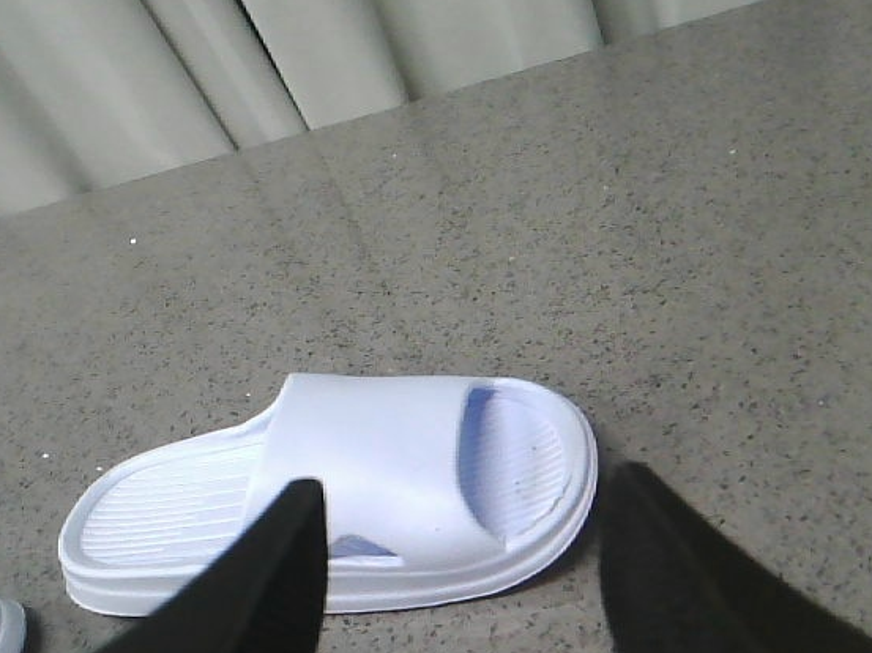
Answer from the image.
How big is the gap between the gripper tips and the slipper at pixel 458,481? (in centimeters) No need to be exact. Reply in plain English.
The Euclidean distance from the gripper fingertips to the slipper at pixel 458,481 is 16 centimeters.
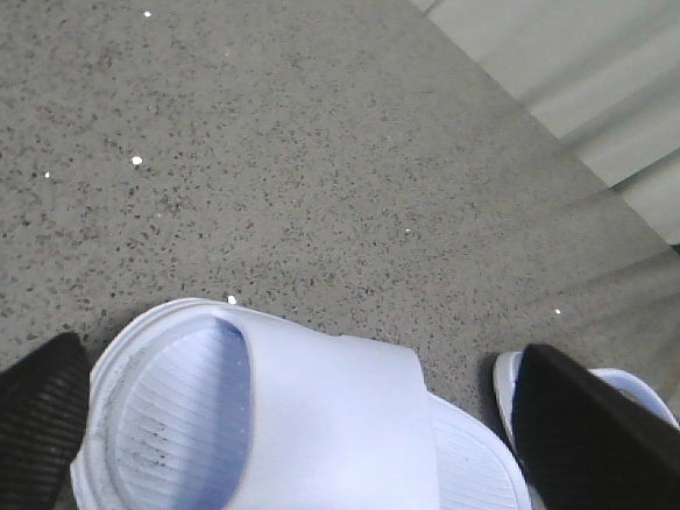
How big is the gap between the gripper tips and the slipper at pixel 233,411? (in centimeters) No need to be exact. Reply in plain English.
The Euclidean distance from the gripper fingertips to the slipper at pixel 233,411 is 11 centimeters.
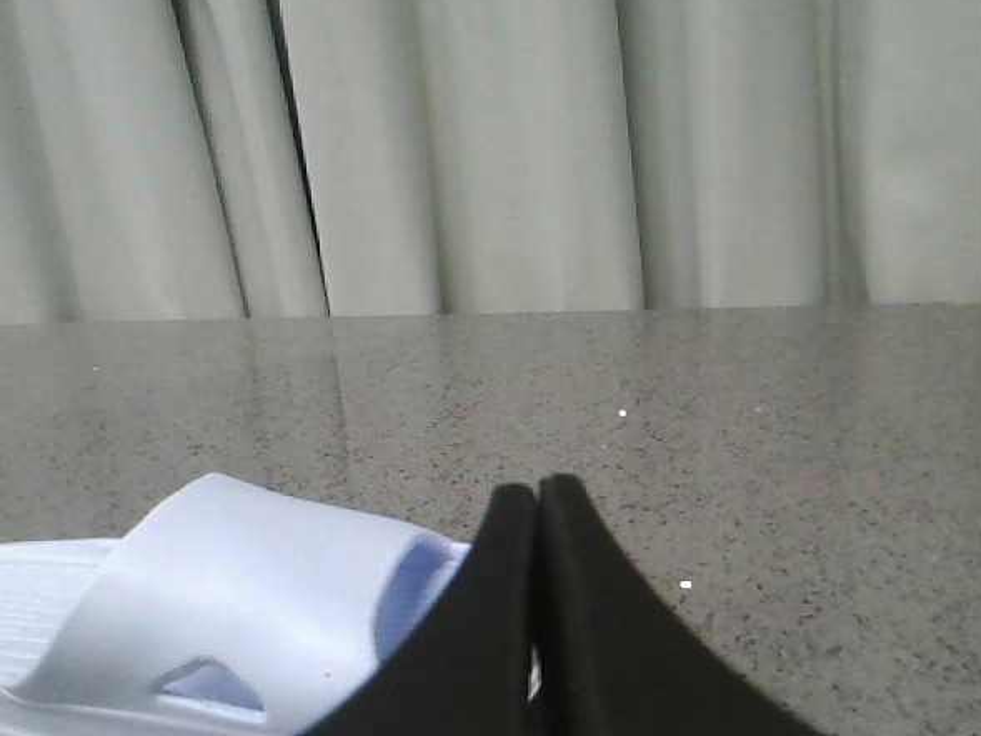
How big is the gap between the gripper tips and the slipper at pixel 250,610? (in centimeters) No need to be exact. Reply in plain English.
The Euclidean distance from the gripper fingertips to the slipper at pixel 250,610 is 14 centimeters.
